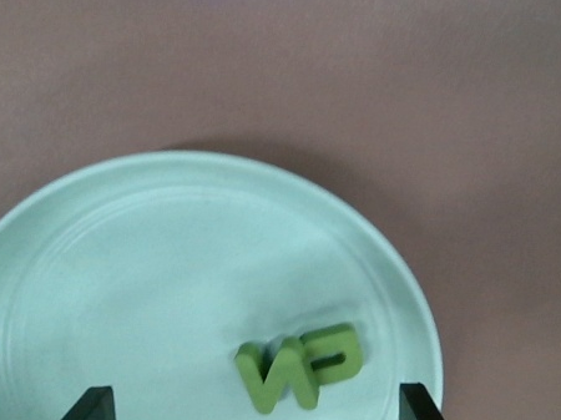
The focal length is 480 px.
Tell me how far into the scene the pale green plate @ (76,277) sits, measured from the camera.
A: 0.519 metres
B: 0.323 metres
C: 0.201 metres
C
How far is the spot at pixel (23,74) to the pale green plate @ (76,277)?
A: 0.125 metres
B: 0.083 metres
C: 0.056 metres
B
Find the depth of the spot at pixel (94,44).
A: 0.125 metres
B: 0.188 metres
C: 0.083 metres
B
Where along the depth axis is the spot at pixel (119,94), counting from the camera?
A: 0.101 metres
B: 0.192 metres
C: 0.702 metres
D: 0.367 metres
B
